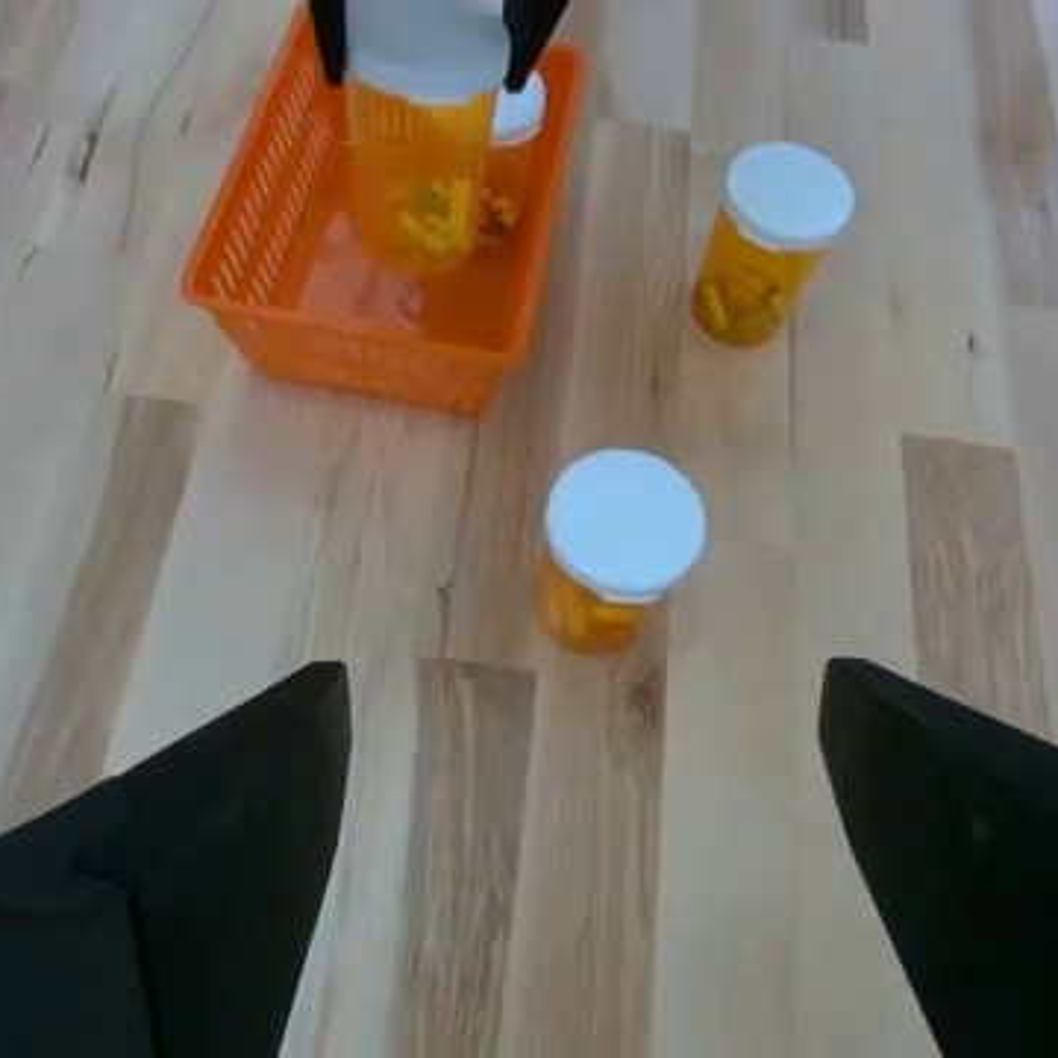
Someone behind the camera is looking at the white cap at pixel <624, 524>. Which way should they turn their head to see the pill bottle at pixel <786, 210>, left or right?
=> right
If this photo were flipped left to right, would the white cap at pixel <624, 524> appear to the left or right of the pill bottle at pixel <786, 210>?
=> right
